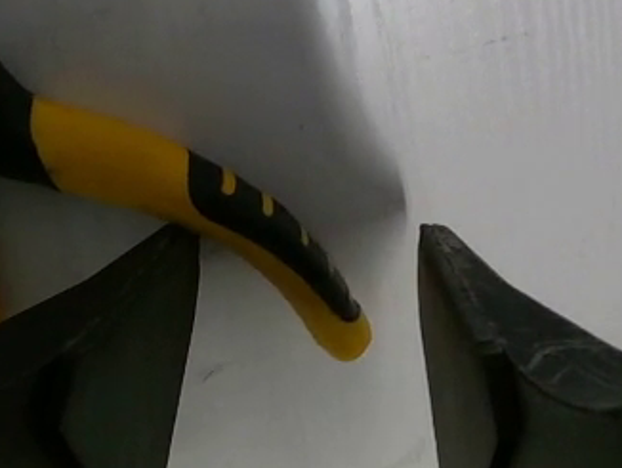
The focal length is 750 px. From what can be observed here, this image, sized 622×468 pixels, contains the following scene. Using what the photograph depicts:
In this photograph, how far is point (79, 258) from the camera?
0.488 ft

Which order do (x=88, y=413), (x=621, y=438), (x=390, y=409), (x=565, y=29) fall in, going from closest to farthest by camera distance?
(x=621, y=438) < (x=88, y=413) < (x=565, y=29) < (x=390, y=409)

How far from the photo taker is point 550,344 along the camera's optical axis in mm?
86

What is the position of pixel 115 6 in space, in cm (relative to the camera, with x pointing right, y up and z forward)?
(-3.3, 3.9, 12.5)

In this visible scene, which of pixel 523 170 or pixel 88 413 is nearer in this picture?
pixel 88 413

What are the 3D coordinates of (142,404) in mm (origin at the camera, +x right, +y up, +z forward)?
(-24, -24, 113)

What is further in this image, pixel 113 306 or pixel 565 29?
pixel 565 29

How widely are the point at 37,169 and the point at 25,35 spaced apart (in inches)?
0.89

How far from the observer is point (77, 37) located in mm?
126

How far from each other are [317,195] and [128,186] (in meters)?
0.040

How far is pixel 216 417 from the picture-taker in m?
0.180

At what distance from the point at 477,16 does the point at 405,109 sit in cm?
2.3

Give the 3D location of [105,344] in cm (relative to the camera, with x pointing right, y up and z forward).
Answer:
(-2.5, -1.3, 9.4)

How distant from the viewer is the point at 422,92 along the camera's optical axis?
14.8cm

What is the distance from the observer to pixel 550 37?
0.149 m

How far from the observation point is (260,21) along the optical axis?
0.434ft

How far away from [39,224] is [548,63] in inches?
4.19

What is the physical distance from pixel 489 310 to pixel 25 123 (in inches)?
3.13

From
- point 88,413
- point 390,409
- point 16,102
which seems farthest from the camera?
point 390,409

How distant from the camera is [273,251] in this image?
0.146m

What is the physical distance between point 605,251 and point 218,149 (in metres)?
0.101

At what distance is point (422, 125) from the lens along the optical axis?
0.152m
